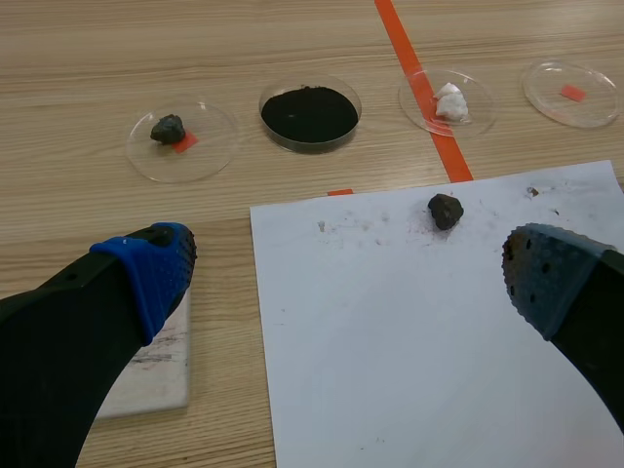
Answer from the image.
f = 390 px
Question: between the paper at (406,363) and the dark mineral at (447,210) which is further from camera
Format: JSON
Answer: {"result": "dark mineral"}

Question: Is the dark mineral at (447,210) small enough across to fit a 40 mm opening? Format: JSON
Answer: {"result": true}

